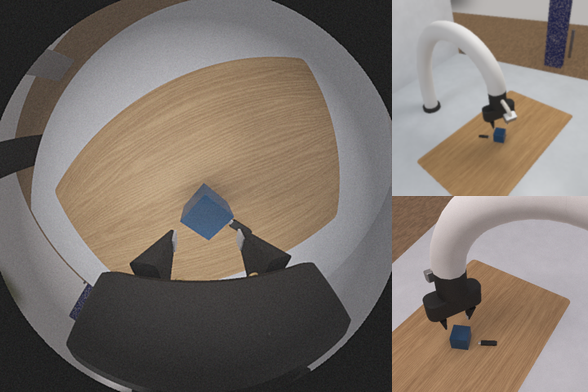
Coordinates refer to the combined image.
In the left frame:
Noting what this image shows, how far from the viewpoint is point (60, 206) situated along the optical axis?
202mm

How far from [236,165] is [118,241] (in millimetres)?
254

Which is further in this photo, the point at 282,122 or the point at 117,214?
the point at 117,214

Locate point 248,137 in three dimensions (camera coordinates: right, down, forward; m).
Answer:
(0.069, -0.077, 0.150)

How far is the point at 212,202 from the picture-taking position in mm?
136

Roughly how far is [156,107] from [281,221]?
10.41 inches

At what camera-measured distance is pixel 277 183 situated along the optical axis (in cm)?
17.0

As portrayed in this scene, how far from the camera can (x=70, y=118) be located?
0.133 meters

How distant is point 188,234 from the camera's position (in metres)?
0.205

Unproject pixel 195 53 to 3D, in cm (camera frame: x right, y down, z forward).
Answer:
(-0.1, -20.5, 10.5)

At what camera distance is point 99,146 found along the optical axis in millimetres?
156

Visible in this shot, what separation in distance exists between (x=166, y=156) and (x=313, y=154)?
9.33 inches

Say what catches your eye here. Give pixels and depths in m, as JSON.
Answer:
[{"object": "plug", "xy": [238, 225], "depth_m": 0.189}, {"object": "block", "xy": [206, 212], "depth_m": 0.141}]

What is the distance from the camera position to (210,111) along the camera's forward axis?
0.140 metres

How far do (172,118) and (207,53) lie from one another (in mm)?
123

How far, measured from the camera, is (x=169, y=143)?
156 mm

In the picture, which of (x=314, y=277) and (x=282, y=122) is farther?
(x=282, y=122)

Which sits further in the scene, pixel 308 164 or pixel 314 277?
pixel 308 164
